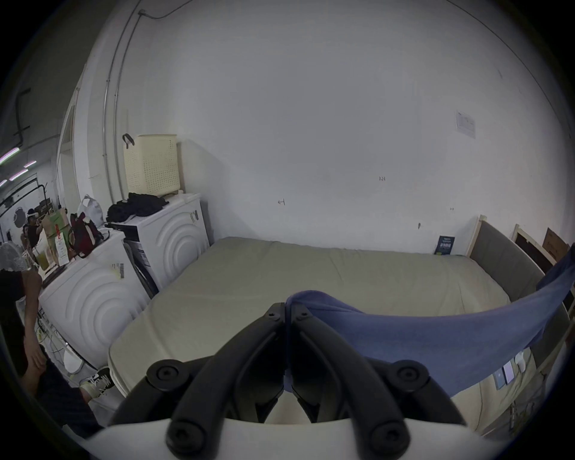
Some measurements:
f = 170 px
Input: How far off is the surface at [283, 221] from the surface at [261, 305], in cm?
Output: 66.3
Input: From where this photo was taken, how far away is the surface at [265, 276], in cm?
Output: 84.8
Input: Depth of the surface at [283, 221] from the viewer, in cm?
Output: 120.3
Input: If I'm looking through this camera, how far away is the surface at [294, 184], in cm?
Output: 107.7
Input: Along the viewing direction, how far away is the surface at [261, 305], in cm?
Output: 66.7
